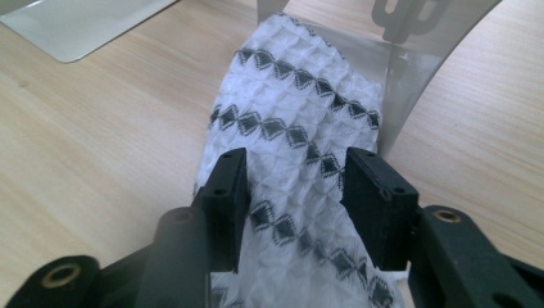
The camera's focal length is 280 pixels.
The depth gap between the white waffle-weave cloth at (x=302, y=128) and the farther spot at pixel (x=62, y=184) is 0.022 m.
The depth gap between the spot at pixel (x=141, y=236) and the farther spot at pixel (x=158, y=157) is 0.023 m.
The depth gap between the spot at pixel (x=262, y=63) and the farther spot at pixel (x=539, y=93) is 0.054 m.
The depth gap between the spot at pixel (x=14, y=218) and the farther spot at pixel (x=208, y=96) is 0.047 m.
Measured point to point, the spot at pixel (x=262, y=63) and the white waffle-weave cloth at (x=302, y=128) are 0.044 m apart.
